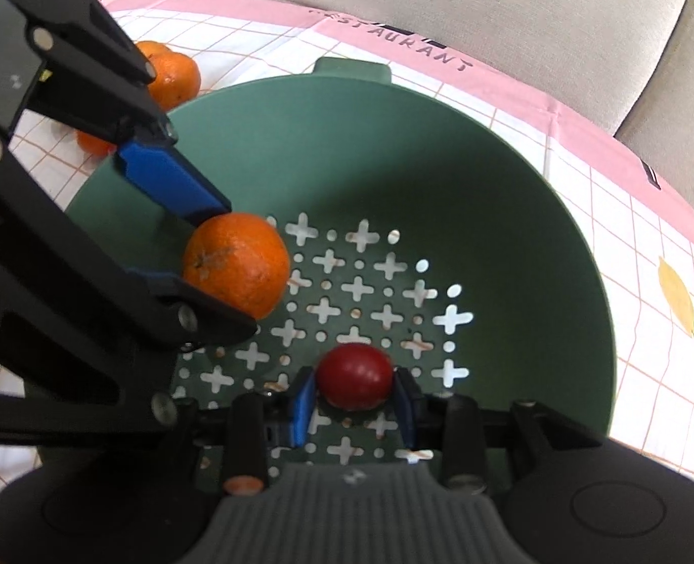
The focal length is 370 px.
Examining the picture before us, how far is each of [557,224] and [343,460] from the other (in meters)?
0.14

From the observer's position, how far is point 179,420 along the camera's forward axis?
7.9 centimetres

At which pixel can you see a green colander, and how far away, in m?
(487, 189), 0.150 m

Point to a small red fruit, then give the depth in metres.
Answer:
(354, 376), 0.138 metres

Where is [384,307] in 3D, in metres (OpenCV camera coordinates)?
(0.019, 0.013, 0.196)

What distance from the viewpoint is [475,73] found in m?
0.31

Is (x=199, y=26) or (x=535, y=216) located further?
(x=199, y=26)

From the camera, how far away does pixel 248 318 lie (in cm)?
12.9

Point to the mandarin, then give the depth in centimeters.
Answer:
(236, 265), 13.0 centimeters

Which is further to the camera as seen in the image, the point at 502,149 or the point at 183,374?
the point at 183,374

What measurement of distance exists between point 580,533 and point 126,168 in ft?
0.50

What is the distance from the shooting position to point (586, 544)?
0.04 metres

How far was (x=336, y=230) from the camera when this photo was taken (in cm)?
20.3

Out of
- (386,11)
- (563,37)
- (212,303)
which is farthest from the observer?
(386,11)

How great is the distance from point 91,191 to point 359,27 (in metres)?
0.32

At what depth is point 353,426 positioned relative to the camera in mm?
171

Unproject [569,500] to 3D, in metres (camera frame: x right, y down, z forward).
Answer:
(0.036, 0.035, 0.046)

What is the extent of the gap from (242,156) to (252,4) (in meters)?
0.31

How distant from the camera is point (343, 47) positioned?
0.29 meters

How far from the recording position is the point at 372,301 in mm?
195
